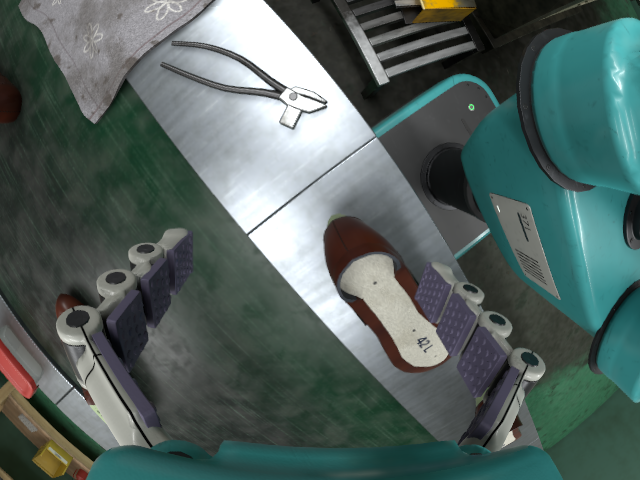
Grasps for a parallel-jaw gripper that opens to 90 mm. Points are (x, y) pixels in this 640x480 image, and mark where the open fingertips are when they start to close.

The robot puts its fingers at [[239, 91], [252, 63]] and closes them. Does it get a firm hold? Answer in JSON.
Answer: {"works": false, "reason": "too_narrow"}

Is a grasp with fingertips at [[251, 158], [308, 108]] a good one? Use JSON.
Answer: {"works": false, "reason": "finger_hits_object"}

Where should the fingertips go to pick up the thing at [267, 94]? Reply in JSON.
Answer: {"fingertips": [[225, 103], [254, 51]]}

